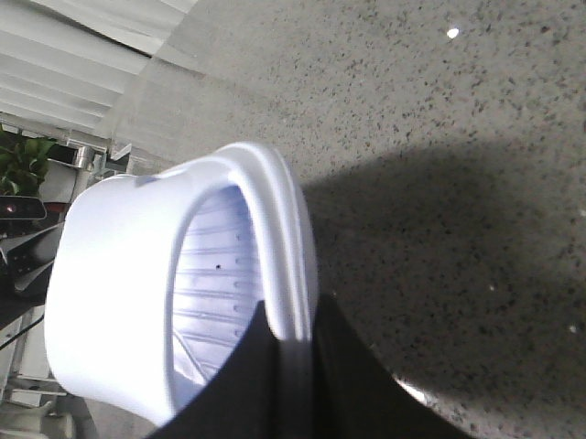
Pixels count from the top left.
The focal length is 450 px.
### How far into the scene is point (432,382), counting from the camera?
A: 35cm B: 18cm
B: 18cm

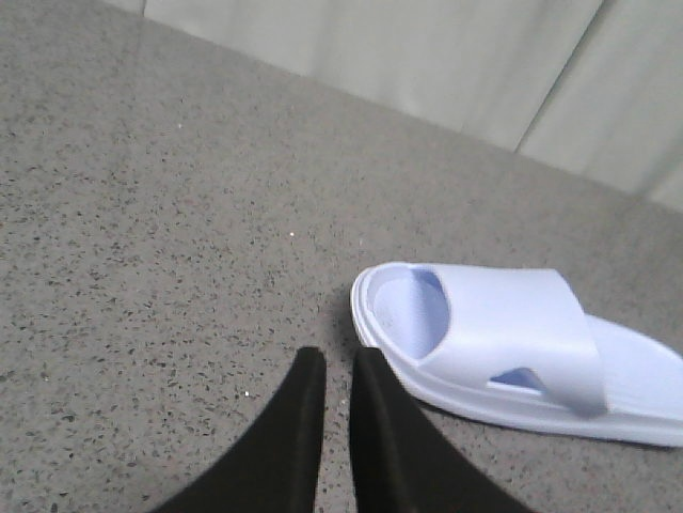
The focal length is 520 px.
### How far into the scene is point (381,20), counting from the camera?
A: 118cm B: 55cm C: 25cm
B: 55cm

